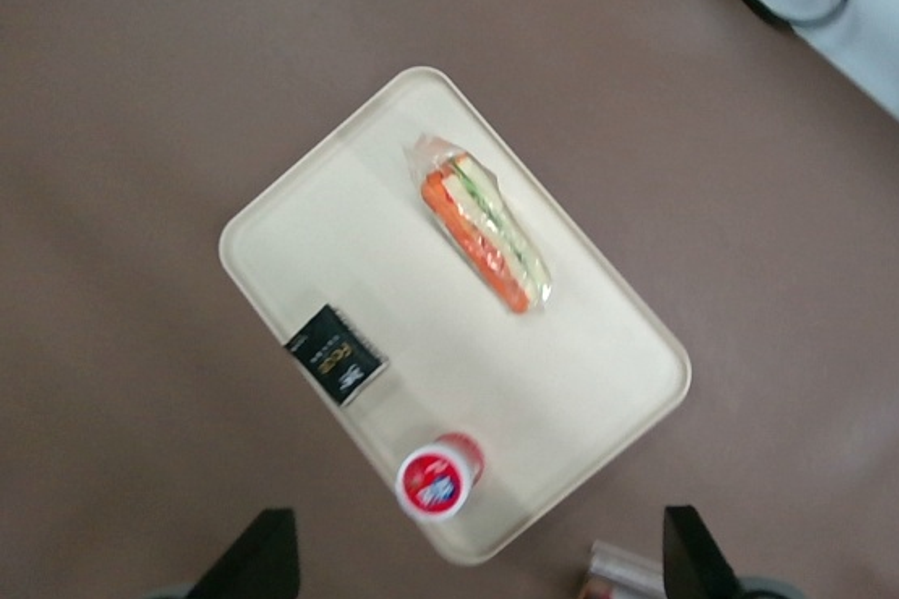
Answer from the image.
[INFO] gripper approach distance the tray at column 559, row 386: 38cm
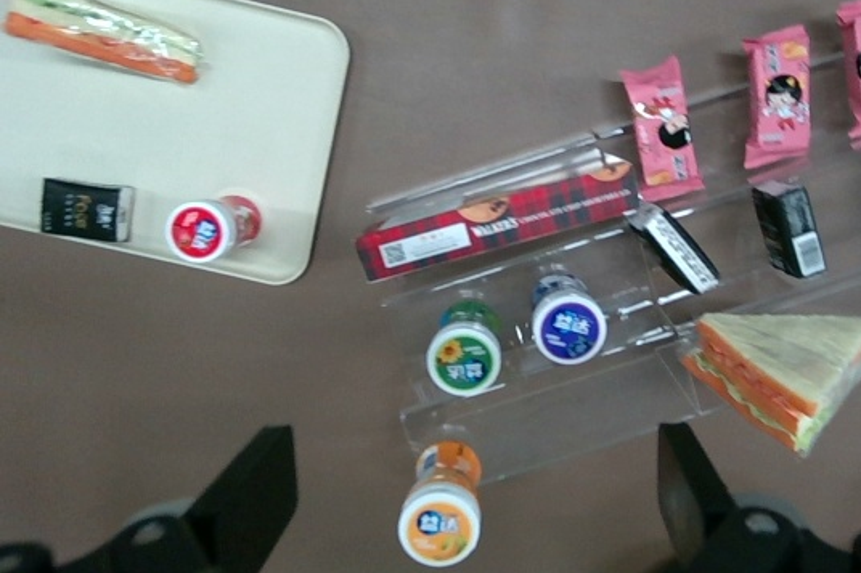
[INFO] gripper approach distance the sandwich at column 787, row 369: 25cm
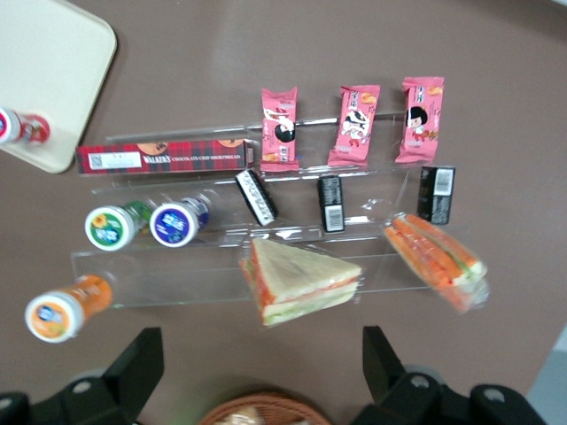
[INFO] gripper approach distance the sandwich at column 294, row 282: 20cm
